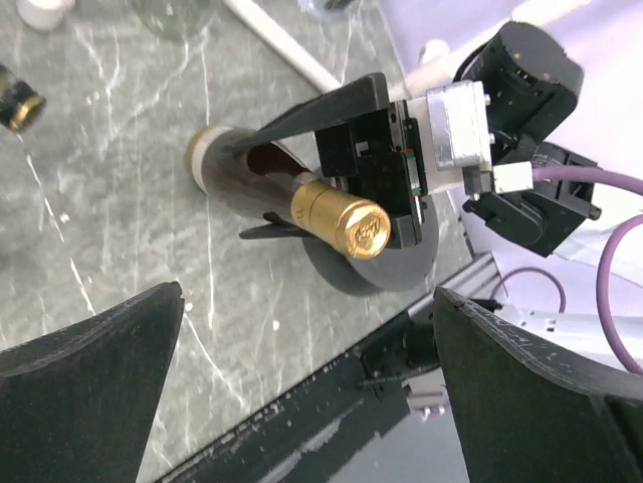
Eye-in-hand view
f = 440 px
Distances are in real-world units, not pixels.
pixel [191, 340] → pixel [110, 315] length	35 cm
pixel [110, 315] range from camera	11 cm
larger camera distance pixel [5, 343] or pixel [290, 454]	pixel [290, 454]
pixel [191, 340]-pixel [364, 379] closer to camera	pixel [191, 340]
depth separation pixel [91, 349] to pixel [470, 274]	67 cm
